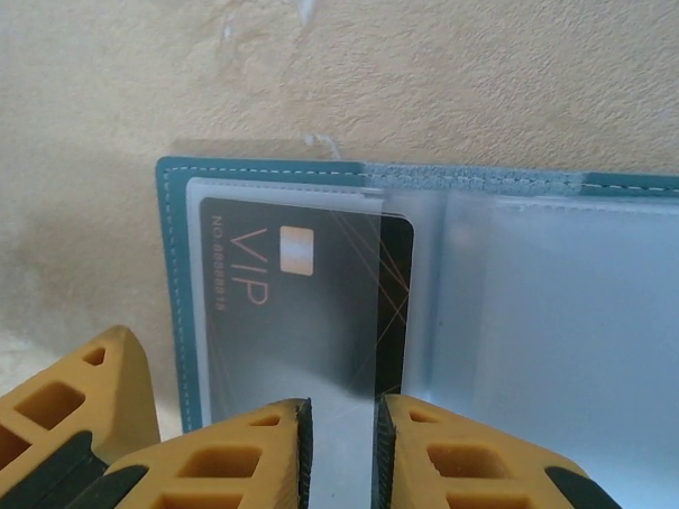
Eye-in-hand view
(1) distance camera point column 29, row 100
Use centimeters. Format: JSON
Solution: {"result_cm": 13.9}
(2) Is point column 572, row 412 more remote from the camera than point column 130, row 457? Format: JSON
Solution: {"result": true}
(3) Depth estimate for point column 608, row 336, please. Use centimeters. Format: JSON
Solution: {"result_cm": 8.5}
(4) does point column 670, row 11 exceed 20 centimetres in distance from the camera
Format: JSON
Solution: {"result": false}
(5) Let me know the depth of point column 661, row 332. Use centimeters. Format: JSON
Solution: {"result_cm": 8.1}
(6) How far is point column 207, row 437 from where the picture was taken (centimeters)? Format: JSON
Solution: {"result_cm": 7.3}
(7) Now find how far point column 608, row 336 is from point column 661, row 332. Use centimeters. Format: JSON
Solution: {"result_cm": 0.9}
